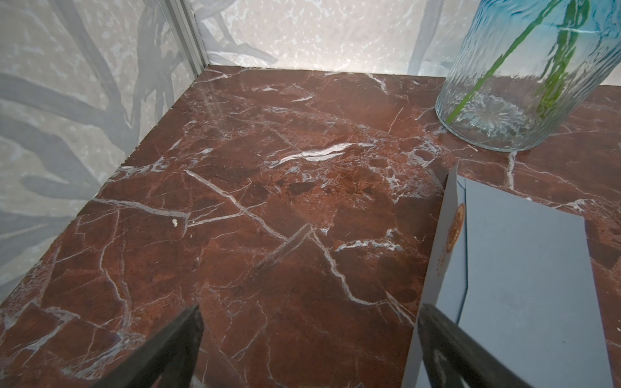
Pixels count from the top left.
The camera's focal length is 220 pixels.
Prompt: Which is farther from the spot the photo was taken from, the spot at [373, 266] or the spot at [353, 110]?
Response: The spot at [353, 110].

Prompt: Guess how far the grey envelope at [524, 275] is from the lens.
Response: Approximately 16.7 centimetres.

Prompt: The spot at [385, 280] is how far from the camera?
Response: Approximately 16.8 centimetres.

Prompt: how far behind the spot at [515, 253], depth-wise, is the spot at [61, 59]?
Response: Approximately 5.4 centimetres.

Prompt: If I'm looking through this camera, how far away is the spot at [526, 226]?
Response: Approximately 19.1 centimetres.

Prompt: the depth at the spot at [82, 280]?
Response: Approximately 17.3 centimetres.

